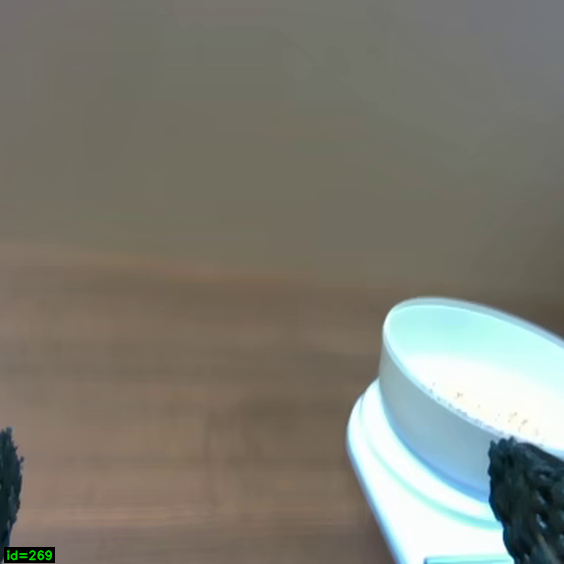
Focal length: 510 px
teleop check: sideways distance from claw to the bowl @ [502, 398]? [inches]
Best guess: 7.4 in right.
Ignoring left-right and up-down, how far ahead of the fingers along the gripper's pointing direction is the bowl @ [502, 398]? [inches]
About 10.0 in, forward only.
